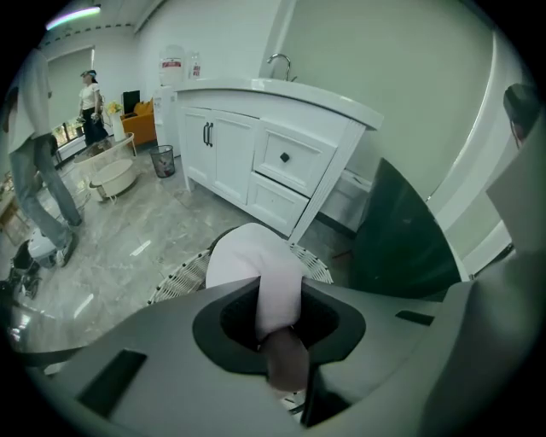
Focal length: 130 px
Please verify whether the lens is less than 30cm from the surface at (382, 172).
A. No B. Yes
A. No

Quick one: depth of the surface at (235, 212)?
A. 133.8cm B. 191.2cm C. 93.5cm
C. 93.5cm

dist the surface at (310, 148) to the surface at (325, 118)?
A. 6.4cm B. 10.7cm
B. 10.7cm

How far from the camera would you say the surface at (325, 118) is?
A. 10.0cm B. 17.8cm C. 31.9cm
C. 31.9cm

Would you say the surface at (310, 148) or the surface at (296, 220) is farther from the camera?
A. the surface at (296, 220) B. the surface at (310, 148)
A. the surface at (296, 220)

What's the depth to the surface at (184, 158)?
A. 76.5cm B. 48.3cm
A. 76.5cm

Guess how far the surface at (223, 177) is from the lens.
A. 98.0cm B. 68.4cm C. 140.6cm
B. 68.4cm

